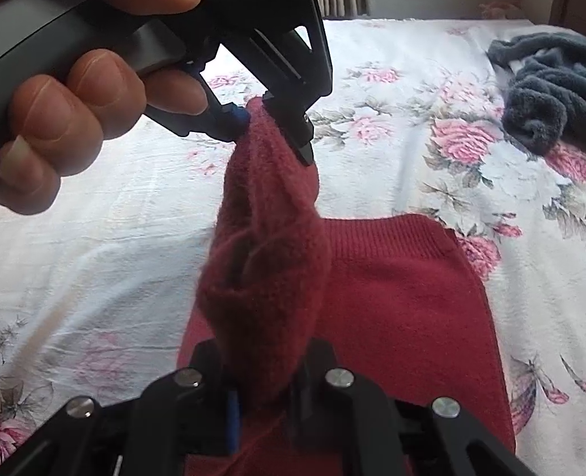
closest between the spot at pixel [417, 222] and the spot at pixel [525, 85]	The spot at pixel [417, 222]
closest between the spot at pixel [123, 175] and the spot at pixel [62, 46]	The spot at pixel [62, 46]
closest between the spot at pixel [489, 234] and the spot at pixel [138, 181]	The spot at pixel [489, 234]
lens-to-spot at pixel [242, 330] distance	8.3 cm
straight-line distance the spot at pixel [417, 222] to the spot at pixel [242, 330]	31.8 cm
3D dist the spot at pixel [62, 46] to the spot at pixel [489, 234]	39.3 cm
